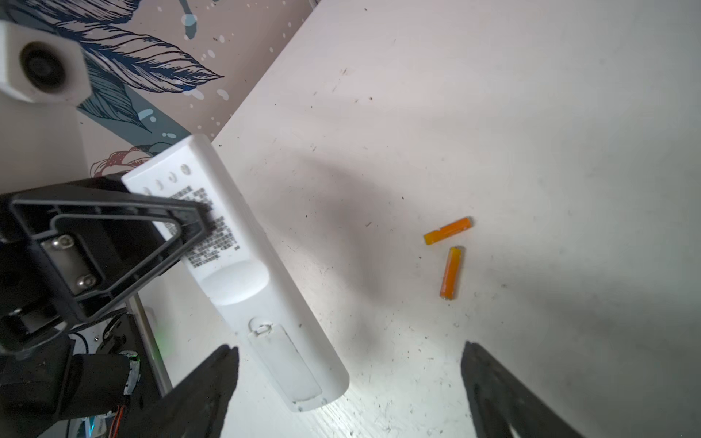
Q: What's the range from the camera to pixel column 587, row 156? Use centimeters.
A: 21.4 centimeters.
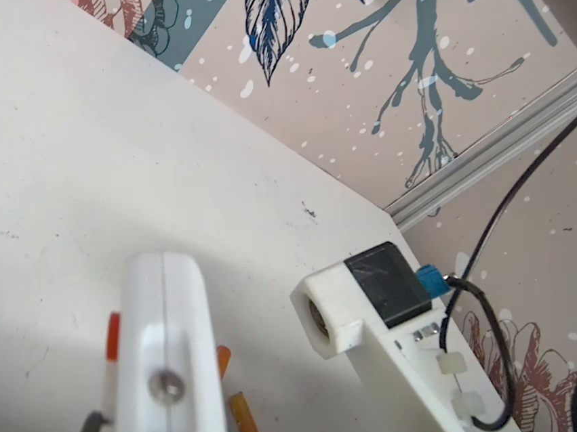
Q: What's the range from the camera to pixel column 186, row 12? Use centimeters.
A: 56.6 centimeters.
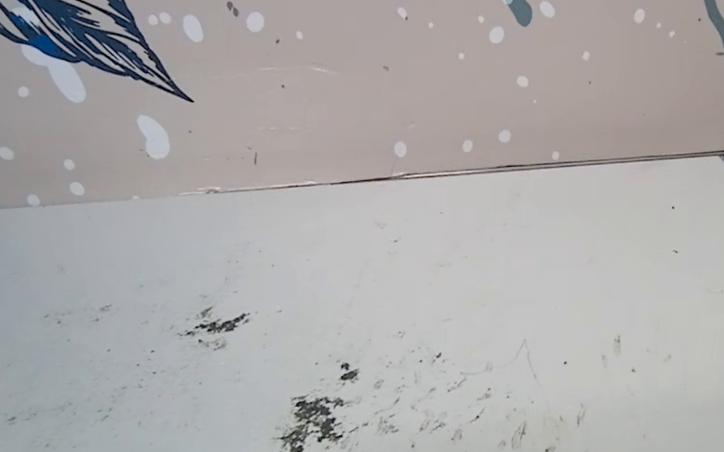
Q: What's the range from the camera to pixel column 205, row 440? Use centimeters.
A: 28.9 centimeters.
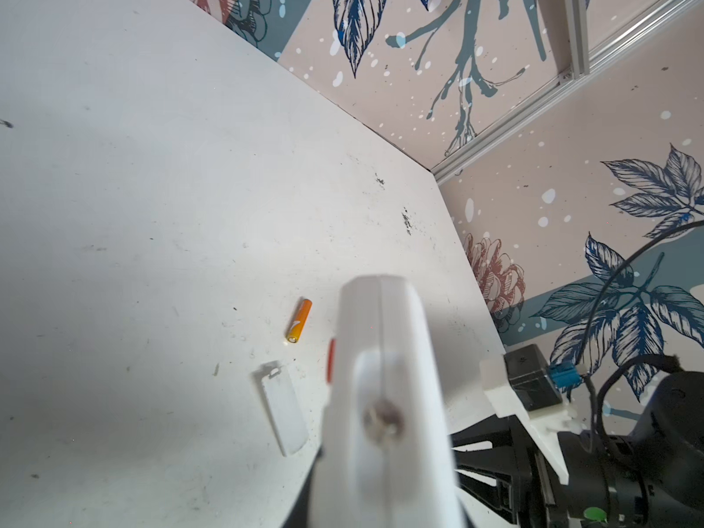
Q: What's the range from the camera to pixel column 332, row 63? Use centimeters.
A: 53.9 centimeters.
